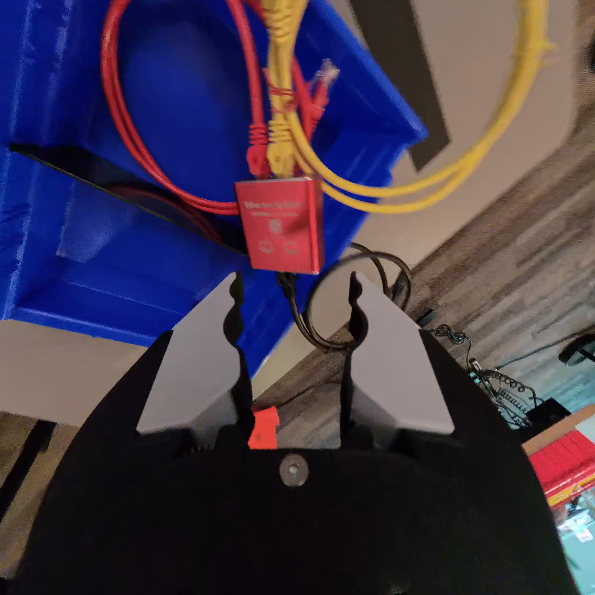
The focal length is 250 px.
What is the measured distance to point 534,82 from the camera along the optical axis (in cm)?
27.3

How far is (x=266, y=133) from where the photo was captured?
6.05 inches

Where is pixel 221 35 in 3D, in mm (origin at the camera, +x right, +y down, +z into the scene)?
(-58, -199, 190)

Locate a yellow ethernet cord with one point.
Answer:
(482, 145)

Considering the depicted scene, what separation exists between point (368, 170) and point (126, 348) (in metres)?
0.339

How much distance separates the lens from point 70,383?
0.318m

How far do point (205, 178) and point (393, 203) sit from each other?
8.53 inches

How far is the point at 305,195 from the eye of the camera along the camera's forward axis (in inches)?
6.01

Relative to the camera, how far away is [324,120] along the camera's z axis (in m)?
0.232

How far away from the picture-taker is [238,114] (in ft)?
0.717

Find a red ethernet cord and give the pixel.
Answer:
(111, 96)

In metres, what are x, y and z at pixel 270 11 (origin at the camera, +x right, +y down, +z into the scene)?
(-0.013, -0.132, 0.115)

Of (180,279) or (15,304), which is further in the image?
(180,279)

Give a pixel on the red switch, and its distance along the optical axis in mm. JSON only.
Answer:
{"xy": [278, 225], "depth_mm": 170}

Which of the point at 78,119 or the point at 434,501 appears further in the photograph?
the point at 78,119

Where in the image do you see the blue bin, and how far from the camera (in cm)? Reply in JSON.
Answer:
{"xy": [96, 257], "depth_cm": 24.9}

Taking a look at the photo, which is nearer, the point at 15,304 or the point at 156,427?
the point at 156,427

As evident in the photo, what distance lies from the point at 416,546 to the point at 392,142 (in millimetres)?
221

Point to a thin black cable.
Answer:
(312, 337)

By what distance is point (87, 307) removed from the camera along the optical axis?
24.4cm

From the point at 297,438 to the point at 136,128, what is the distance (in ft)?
7.140

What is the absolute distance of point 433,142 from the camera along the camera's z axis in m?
0.279
